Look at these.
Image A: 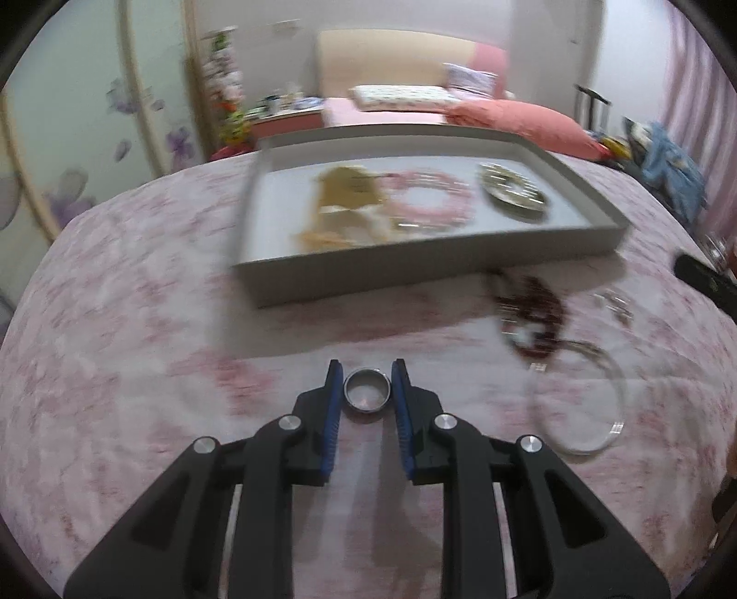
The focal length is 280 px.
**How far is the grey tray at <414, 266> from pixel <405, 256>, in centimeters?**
1.1

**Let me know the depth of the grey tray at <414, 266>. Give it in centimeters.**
14.9

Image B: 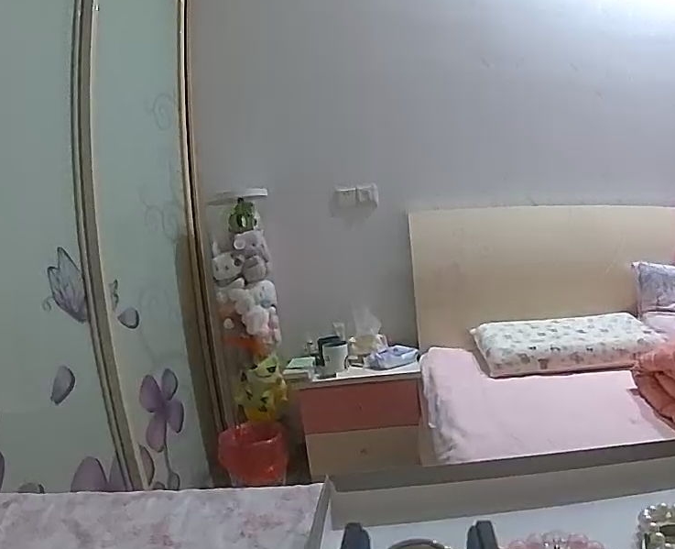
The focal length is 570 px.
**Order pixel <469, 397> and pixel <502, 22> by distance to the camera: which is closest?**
pixel <469, 397>

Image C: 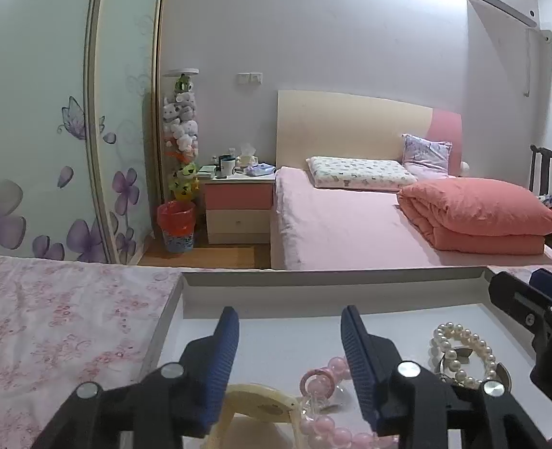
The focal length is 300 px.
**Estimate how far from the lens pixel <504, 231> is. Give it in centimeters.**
94.1

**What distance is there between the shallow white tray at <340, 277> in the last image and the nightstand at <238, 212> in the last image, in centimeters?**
166.7

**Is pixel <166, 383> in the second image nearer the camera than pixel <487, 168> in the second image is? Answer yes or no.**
yes

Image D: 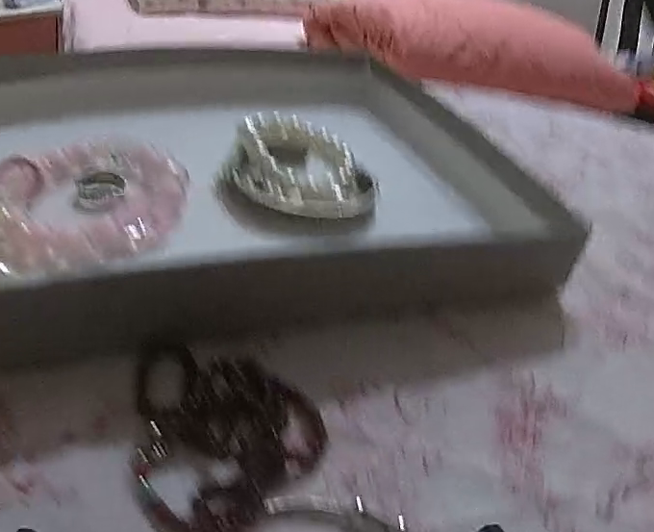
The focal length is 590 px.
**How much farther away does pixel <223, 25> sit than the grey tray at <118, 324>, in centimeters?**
138.8

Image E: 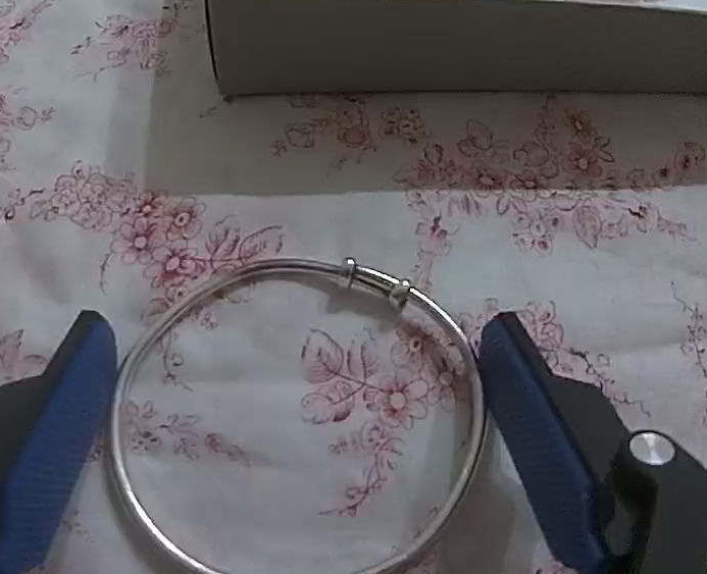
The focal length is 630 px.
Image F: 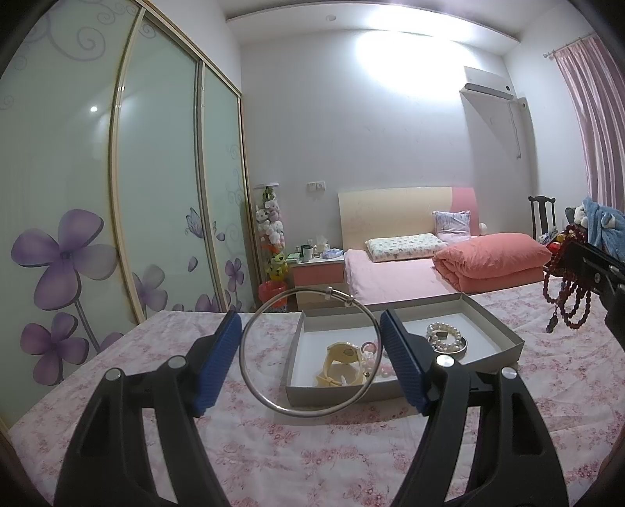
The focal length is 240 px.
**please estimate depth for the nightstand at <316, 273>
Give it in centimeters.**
206.3

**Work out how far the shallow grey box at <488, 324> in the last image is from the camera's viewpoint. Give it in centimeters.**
31.0

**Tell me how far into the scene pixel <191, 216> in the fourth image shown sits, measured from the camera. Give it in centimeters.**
23.7

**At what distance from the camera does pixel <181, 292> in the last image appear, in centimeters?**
119.6

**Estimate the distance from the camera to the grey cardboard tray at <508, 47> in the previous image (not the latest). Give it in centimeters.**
14.5

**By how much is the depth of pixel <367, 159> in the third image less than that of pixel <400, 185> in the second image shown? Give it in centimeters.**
32.7

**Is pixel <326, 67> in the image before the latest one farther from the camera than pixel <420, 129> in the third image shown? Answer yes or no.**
no

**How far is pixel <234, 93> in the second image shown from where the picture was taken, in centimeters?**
235.9

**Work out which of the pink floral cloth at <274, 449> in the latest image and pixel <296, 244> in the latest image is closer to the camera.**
pink floral cloth at <274, 449> in the latest image

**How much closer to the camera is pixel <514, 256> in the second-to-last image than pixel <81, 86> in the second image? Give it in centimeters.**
133.8

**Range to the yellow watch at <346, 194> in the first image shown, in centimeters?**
18.8

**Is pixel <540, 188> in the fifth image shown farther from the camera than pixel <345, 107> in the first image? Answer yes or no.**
no

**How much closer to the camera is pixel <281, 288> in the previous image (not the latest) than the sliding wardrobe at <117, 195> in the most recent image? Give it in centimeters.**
56.7

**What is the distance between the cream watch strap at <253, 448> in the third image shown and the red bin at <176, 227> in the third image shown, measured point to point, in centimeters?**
178.7

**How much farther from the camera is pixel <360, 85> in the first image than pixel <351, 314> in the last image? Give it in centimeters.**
115.3

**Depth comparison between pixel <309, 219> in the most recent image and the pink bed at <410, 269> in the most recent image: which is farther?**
pixel <309, 219> in the most recent image

